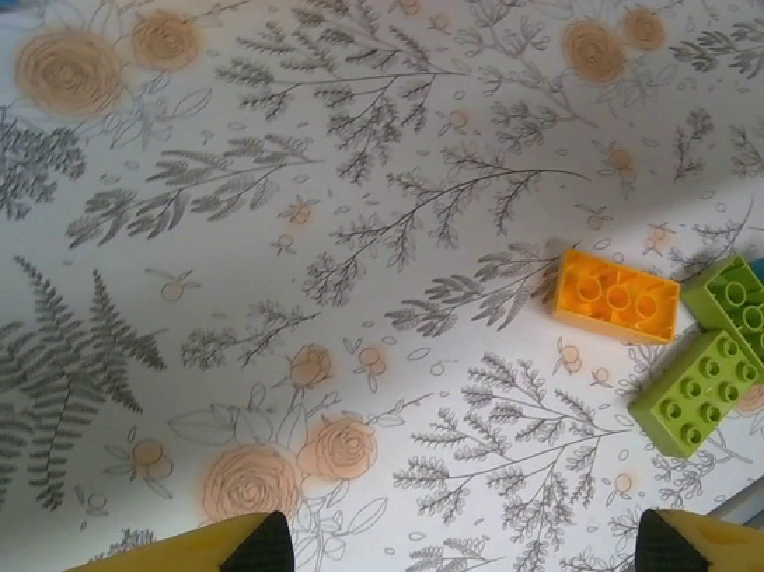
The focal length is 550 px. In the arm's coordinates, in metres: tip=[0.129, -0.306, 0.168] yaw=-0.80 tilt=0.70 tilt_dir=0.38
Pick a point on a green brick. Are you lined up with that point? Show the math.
Green brick: pixel (726, 297)
Going straight down, the gripper lands at: (355, 479)
Offset right in the picture ≈ 0.185 m
Offset up in the picture ≈ 0.087 m
Picture right, in the arm's axes = (cos(yaw), sin(yaw)) = (cos(-0.80), sin(-0.80)) = (0.697, -0.717)
Picture up, in the arm's axes = (-sin(yaw), cos(yaw)) = (0.717, 0.697)
Move = offset right × picture right + offset up × picture up = 0.185 × (0.697, -0.717) + 0.087 × (0.717, 0.697) = (0.191, -0.072) m
Target = tip + move = (0.129, -0.306) + (0.191, -0.072) = (0.320, -0.378) m
Length of the move = √(0.191² + (-0.072)²) = 0.204 m
Lined up (within 0.02 m)? 0.204 ≥ 0.02, so no
